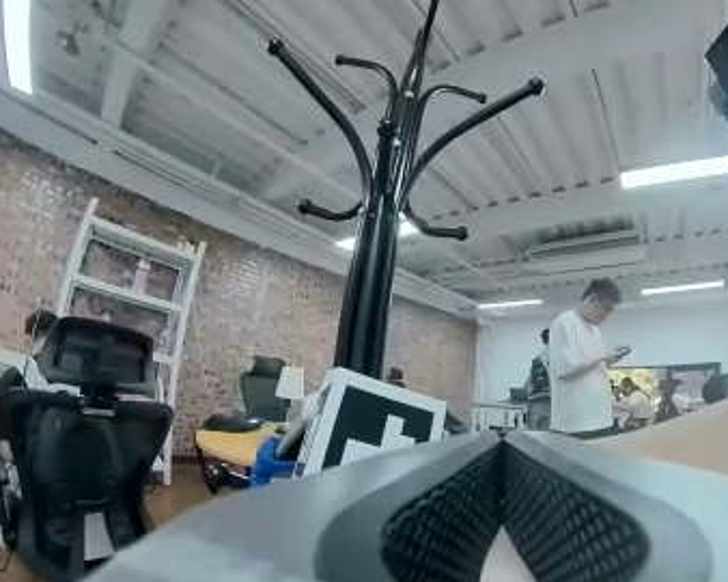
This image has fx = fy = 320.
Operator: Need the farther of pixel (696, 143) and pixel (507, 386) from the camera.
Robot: Pixel (507, 386), by depth.
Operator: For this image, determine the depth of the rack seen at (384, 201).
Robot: The rack seen at (384, 201) sits about 1.3 feet away.
